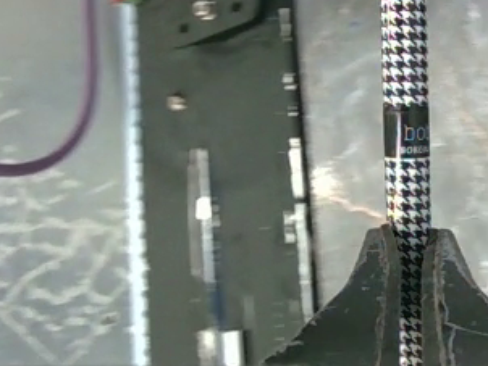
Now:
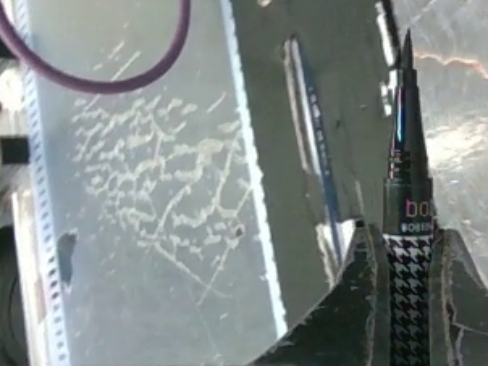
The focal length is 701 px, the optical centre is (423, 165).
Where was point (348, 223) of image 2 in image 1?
[232, 335]
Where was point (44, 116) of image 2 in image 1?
out of view
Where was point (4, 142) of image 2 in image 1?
out of view
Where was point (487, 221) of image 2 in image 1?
hidden
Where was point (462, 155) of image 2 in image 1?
hidden
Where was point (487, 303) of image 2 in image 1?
on the gripper
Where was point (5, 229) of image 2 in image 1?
out of view
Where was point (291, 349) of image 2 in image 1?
on the gripper
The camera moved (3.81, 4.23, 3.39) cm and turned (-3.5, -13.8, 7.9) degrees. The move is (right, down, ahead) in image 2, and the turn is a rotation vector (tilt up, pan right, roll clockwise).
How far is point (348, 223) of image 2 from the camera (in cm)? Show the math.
In image 1: (232, 335)
Lens distortion: small
Corrected for the turn = (232, 335) rotated by (3.5, 13.8, -7.9) degrees = (427, 298)
Shift in x = 427 - 348 = 79 px
Pixels from centre = 427 - 423 = 4 px
Depth = (focal length * move right - pixels from centre * move ahead) / shift = (701 * 3.81 - 4 * 3.39) / 79 = (2670.81 - 13.56) / 79 = 2657.25 / 79 = 33.6 cm
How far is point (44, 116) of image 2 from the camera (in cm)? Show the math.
In image 1: out of view, so can't triangulate
Depth ~ 63.1 cm
